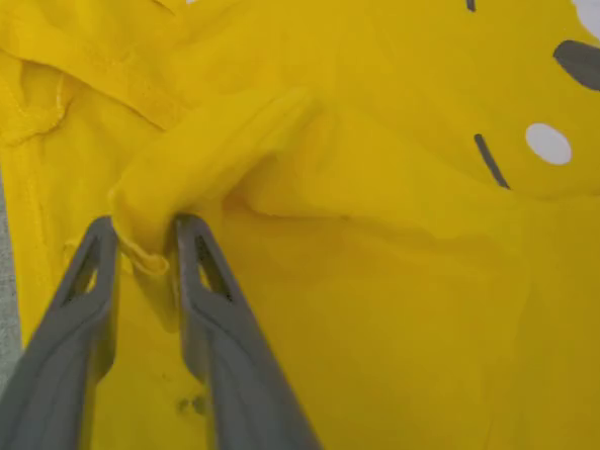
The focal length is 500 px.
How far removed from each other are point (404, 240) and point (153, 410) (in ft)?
0.27

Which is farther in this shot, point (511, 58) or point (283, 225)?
point (511, 58)

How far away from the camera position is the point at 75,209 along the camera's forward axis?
13.5cm

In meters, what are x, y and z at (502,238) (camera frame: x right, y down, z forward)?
(0.058, 0.003, 0.168)

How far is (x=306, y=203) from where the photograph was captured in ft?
0.47

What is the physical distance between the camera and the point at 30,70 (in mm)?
144

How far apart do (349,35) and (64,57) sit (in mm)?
110

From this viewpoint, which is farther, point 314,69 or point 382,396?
point 314,69

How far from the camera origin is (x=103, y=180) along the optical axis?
0.14 meters

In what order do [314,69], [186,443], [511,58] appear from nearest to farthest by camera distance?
1. [186,443]
2. [314,69]
3. [511,58]

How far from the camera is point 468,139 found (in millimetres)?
194

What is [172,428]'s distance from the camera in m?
0.12

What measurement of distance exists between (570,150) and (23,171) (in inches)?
7.67

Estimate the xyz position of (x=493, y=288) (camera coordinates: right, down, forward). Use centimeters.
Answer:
(5.3, 1.7, 16.4)

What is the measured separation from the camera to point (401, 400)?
14.4cm

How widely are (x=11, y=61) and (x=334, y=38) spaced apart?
12.0cm

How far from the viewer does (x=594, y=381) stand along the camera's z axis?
16.5 centimetres

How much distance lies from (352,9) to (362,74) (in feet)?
0.11

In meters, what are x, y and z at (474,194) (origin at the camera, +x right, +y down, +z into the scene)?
(0.051, -0.010, 0.170)

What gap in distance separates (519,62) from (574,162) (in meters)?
0.05

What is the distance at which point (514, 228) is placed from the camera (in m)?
0.17

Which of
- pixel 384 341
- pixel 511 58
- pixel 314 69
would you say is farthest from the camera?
pixel 511 58

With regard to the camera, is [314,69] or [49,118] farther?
[314,69]
